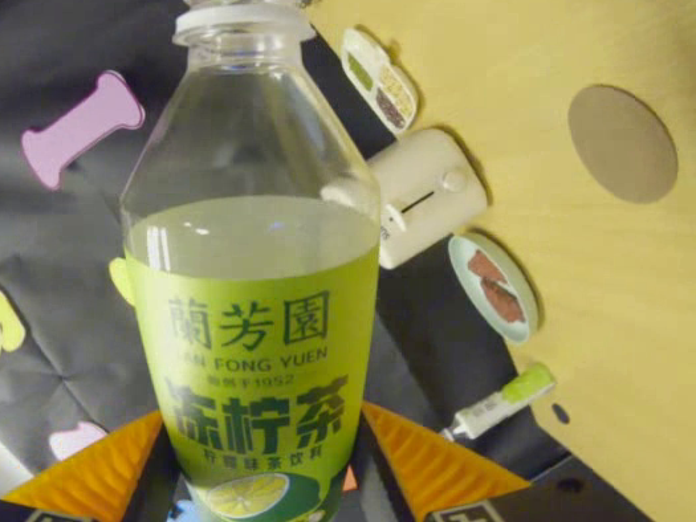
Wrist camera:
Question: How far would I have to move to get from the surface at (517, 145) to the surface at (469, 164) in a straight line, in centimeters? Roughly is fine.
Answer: 13cm.

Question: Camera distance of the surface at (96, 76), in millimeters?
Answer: 666mm.

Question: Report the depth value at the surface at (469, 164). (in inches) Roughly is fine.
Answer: 23in.

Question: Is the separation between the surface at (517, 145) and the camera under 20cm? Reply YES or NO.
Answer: NO.

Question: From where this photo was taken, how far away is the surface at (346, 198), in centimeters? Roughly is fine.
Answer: 9cm.

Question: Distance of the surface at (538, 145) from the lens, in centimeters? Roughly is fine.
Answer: 41cm.

